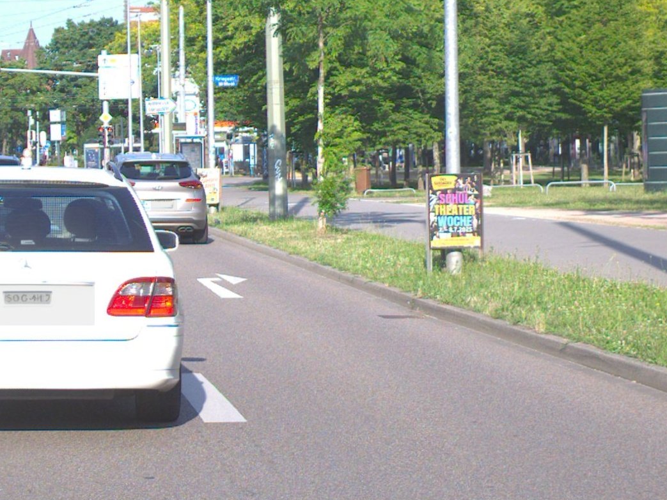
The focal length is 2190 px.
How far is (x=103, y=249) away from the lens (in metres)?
11.3

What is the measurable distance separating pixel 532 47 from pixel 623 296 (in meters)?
57.7

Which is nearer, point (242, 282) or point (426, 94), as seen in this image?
point (242, 282)

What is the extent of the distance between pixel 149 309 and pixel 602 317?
783 cm

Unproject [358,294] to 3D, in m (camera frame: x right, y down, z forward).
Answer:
(0.28, 0.50, 25.02)

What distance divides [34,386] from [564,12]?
7046 cm

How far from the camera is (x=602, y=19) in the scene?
247 feet

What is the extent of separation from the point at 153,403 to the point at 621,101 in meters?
64.6

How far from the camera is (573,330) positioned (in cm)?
1790

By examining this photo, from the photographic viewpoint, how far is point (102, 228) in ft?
37.1

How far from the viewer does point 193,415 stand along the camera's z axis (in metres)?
11.7

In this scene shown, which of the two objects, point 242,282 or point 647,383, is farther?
point 242,282

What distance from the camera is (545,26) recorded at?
247 feet

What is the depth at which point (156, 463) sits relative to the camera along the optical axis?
35.9ft

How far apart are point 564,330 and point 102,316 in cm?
738

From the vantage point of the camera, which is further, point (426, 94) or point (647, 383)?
point (426, 94)

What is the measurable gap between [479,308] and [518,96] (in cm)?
5556

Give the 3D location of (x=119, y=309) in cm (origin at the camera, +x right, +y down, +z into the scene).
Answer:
(-109, 31, 1119)

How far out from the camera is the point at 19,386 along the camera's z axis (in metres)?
11.1

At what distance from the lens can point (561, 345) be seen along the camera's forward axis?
17562 mm

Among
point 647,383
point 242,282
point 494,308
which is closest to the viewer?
point 647,383

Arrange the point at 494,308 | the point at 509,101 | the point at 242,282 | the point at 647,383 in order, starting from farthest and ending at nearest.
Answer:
the point at 509,101 > the point at 242,282 > the point at 494,308 > the point at 647,383

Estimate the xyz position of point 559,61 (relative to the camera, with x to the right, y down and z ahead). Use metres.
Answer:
(7.76, -6.45, 75.69)
